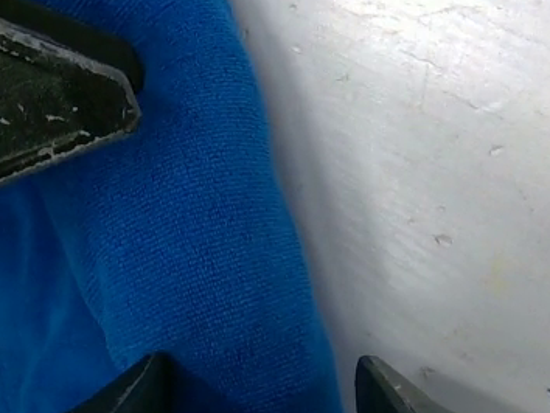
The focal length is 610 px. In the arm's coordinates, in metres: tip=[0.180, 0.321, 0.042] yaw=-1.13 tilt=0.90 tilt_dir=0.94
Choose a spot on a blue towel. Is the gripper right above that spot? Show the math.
Blue towel: pixel (153, 244)
Spot straight below the gripper: (261, 370)
Gap right in the picture ~ -0.021 m
Gap up in the picture ~ 0.031 m
Picture right, in the arm's axes = (cos(yaw), sin(yaw)) = (cos(-1.13), sin(-1.13)) = (0.427, -0.904)
Picture up, in the arm's axes = (-sin(yaw), cos(yaw)) = (0.904, 0.427)
Move = gap right * picture right + gap up * picture up = -0.021 * (0.427, -0.904) + 0.031 * (0.904, 0.427) = (0.019, 0.032) m
New position = tip + move = (0.180, 0.321) + (0.019, 0.032) = (0.199, 0.353) m
Length of the move = sqrt(0.019**2 + 0.032**2) = 0.037 m
Lined up (within 0.02 m)? 0.037 >= 0.02, so no
